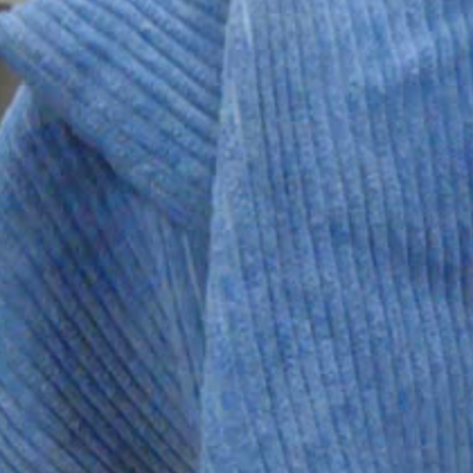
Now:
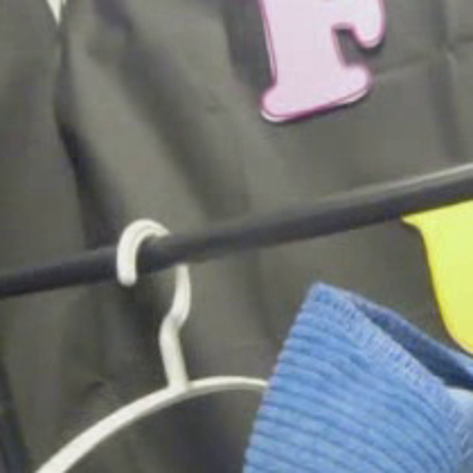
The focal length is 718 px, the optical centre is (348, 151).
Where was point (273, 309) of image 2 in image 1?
hidden
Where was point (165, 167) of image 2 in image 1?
out of view
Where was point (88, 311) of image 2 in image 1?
hidden
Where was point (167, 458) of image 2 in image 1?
hidden
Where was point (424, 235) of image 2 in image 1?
hidden
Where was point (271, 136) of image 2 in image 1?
out of view
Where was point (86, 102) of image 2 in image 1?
out of view
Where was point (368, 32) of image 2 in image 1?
out of view
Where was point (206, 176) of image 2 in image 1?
out of view
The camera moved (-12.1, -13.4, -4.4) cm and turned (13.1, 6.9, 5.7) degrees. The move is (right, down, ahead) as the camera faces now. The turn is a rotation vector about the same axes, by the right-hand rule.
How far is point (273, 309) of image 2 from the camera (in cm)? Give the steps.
Match in image 1: hidden, so can't triangulate
Estimated depth ≈ 98.4 cm
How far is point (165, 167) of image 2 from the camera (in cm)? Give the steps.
Match in image 1: out of view, so can't triangulate
Estimated depth ≈ 110.0 cm
